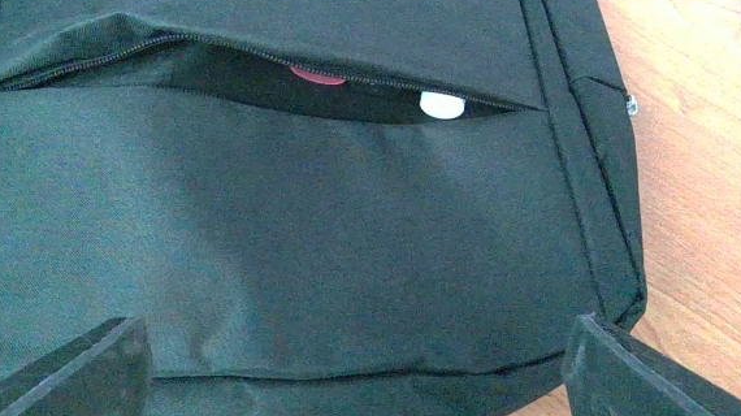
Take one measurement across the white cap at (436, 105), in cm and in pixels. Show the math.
Physical size ≈ 1.9 cm
Opposite edges: (420, 103), (464, 110)
Size in the image = √((464 - 420)² + (110 - 103)²) = 45 px
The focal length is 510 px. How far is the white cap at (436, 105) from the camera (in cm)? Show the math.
Depth = focal length · physical size / size in the image = 510 · 1.9 / 45 = 21.5 cm
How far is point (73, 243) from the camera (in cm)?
18.1
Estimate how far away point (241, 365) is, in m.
0.17
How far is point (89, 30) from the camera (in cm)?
19.0
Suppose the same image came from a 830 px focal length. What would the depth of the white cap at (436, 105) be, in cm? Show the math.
Depth = focal length · physical size / size in the image = 830 · 1.9 / 45 = 35.0 cm
